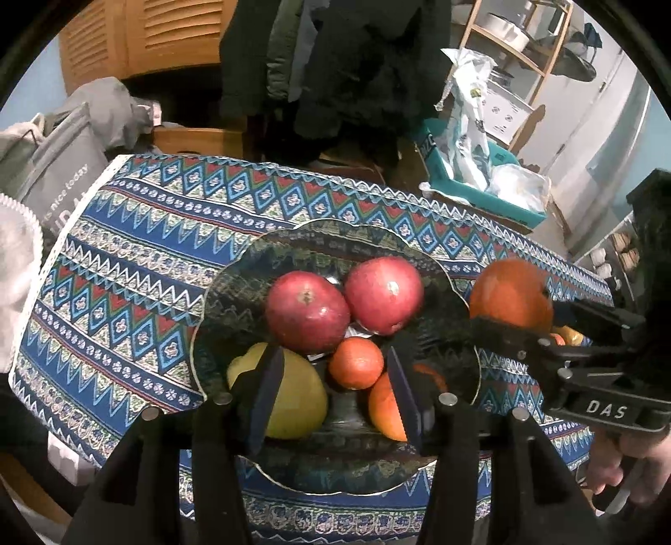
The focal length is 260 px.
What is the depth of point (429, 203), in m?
0.328
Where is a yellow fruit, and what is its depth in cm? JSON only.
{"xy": [301, 403], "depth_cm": 16.2}
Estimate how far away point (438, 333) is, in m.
0.237
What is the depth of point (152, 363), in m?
0.194
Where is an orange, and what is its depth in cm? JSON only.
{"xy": [357, 362], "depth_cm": 19.0}
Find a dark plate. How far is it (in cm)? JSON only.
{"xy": [346, 457], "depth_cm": 18.3}
